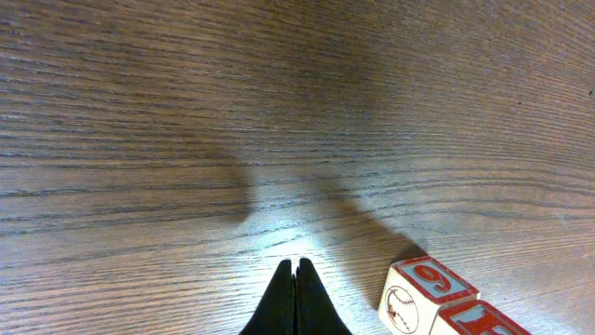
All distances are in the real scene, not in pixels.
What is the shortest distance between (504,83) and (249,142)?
0.414 ft

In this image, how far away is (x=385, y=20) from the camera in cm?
10.5

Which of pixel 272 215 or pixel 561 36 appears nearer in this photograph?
pixel 272 215

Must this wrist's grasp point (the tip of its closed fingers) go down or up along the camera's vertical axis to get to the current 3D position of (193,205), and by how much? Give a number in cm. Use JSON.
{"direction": "up", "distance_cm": 2.2}

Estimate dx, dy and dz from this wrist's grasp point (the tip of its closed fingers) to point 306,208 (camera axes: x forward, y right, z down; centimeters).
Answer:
(2.1, 0.4, -1.8)

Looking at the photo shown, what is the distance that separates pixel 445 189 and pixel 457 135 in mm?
27

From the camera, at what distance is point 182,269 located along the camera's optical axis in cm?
10.2

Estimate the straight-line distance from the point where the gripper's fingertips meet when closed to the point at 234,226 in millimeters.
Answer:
27

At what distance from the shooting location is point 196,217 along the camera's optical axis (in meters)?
0.10

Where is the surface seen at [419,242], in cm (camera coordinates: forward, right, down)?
(15.3, 6.2, 3.8)

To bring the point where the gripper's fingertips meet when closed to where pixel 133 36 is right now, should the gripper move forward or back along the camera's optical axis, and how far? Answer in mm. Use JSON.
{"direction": "back", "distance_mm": 19}

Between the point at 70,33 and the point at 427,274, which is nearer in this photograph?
the point at 70,33

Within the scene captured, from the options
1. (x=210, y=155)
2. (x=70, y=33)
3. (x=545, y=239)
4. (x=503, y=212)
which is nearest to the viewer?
(x=70, y=33)

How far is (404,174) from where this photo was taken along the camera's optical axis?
132 mm

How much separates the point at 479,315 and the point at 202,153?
128 millimetres

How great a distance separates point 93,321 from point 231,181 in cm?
6.2

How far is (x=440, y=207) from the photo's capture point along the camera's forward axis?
0.495 feet

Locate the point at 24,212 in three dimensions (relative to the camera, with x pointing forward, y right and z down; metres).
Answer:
(0.078, -0.071, 0.012)

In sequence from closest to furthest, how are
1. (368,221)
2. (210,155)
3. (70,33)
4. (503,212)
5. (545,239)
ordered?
(70,33) < (210,155) < (368,221) < (503,212) < (545,239)

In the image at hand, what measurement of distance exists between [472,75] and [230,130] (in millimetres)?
109

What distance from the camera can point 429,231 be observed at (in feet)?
0.50

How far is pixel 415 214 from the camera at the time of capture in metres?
0.14

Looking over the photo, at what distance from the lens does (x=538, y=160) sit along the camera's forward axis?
177 mm

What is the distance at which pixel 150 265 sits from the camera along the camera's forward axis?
0.317ft

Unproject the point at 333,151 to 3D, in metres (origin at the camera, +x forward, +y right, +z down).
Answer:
(0.113, 0.013, -0.006)

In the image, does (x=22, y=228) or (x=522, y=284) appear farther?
(x=522, y=284)

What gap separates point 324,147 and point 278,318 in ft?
0.21
